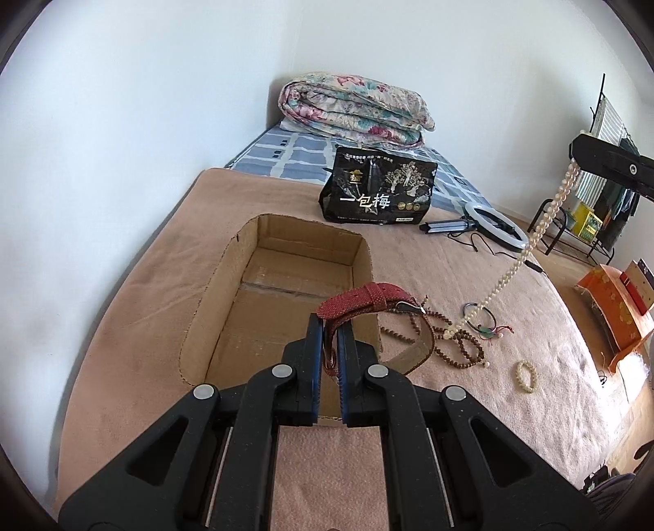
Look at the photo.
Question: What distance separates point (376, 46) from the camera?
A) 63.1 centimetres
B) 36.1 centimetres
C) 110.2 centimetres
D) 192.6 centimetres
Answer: C

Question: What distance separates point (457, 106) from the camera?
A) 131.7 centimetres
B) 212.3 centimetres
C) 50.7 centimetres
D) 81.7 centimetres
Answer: A

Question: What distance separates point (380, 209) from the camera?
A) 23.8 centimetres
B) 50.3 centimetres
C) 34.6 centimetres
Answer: B

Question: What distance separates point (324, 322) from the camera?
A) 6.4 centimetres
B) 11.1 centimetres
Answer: B

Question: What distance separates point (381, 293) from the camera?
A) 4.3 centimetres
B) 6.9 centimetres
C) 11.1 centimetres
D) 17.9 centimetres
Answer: C

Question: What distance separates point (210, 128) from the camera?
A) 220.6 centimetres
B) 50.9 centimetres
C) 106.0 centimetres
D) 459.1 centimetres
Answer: B

